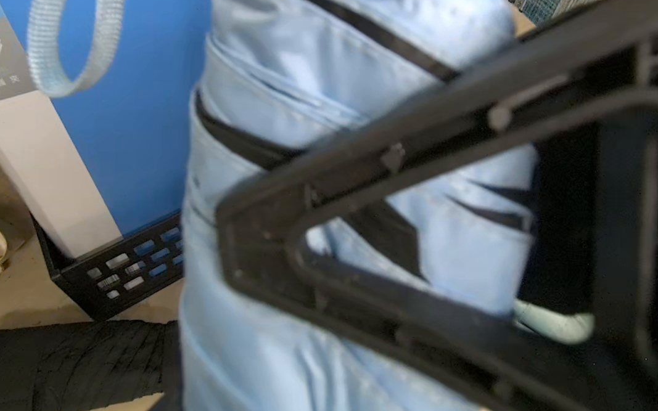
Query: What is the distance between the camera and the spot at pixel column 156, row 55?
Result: 27.3 centimeters
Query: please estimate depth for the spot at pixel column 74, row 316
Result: 38.8 centimeters
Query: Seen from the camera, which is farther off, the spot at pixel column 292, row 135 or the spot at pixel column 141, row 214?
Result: the spot at pixel column 141, row 214
